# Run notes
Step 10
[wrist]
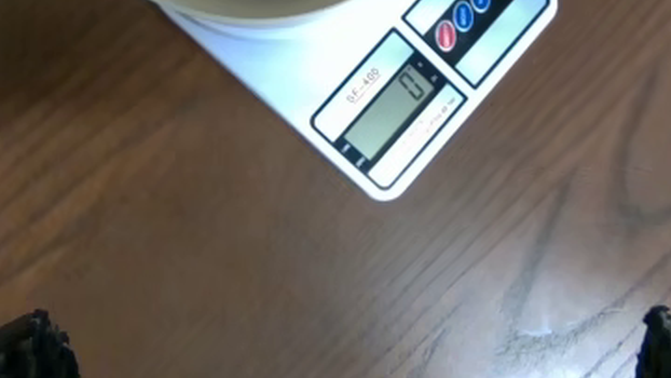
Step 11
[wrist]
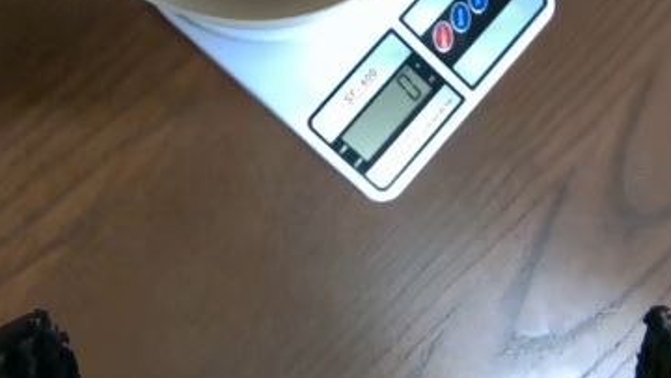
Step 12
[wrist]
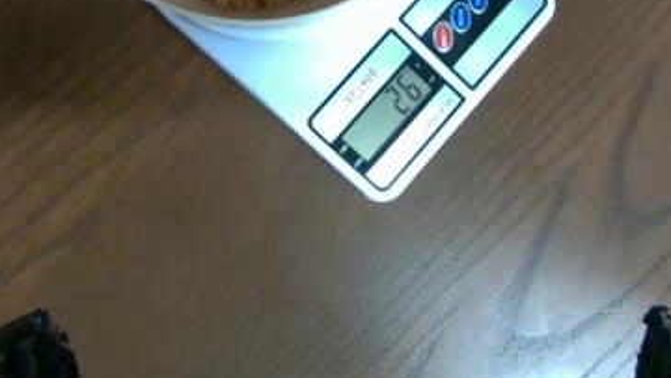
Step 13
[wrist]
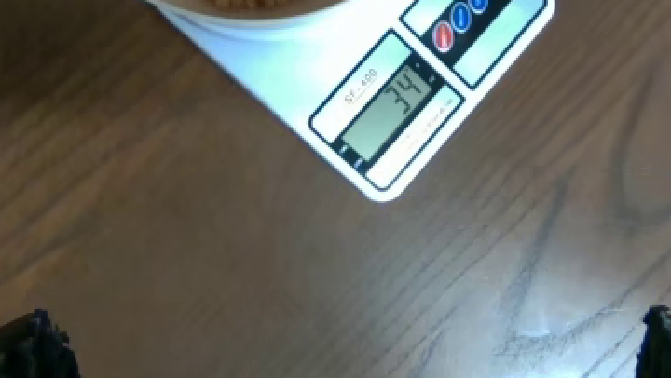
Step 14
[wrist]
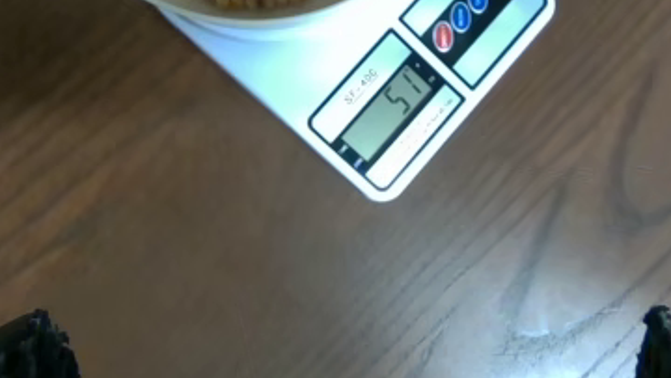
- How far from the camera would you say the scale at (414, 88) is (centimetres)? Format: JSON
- {"result_cm": 31.3}
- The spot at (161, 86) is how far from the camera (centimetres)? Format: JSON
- {"result_cm": 32.4}
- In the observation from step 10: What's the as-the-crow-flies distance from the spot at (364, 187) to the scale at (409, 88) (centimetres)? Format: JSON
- {"result_cm": 5.7}
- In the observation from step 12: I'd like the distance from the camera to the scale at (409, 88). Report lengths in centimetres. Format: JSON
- {"result_cm": 31.4}
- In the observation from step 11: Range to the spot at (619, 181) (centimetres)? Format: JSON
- {"result_cm": 33.8}
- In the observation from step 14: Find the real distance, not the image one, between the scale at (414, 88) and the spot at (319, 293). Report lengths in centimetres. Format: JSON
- {"result_cm": 12.0}
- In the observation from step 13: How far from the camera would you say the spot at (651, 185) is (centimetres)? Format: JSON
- {"result_cm": 33.9}
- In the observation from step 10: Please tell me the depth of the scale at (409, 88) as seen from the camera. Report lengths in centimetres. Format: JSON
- {"result_cm": 31.4}
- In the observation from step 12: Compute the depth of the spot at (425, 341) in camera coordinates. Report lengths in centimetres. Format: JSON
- {"result_cm": 33.3}
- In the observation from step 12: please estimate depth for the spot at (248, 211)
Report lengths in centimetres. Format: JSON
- {"result_cm": 32.8}
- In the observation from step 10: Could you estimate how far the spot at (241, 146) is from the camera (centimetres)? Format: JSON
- {"result_cm": 32.8}
